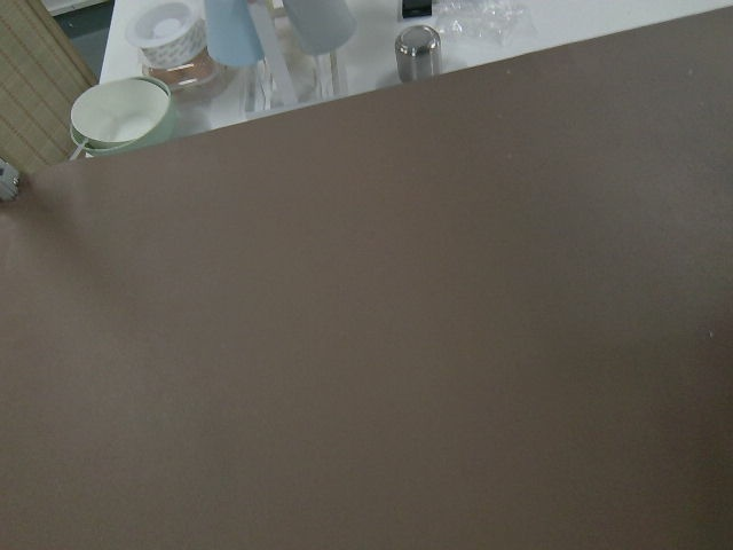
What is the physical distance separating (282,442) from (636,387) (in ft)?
0.803

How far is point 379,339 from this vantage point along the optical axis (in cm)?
40.7

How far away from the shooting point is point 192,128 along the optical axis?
2.449ft

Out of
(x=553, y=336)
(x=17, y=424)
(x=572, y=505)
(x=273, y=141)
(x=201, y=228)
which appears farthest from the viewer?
(x=273, y=141)

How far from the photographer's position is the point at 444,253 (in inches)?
17.34

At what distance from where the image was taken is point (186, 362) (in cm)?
42.0

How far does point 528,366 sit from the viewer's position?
1.234 feet

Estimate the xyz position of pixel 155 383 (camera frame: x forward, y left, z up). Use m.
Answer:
(0.415, 0.165, -0.082)

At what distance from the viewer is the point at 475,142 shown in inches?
19.82

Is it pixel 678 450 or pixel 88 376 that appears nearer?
pixel 678 450

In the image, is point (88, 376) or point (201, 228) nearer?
point (88, 376)

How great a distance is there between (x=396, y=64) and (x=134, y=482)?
2.010 feet

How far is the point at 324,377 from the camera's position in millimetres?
397

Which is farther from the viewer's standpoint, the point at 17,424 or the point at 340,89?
the point at 340,89

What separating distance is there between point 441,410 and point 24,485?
0.314m

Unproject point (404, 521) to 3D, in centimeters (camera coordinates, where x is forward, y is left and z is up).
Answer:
(33.7, -2.4, -15.4)

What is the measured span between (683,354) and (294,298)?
0.948 ft

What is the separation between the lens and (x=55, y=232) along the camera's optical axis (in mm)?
538

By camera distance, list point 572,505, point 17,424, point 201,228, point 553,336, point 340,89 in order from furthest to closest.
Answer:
point 340,89, point 201,228, point 17,424, point 553,336, point 572,505

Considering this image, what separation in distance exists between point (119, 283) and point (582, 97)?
46.8cm

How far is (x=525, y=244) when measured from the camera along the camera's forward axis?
432 millimetres

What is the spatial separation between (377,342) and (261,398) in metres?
0.095

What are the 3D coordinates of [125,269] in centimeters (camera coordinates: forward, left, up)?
(49.4, 22.4, 0.8)
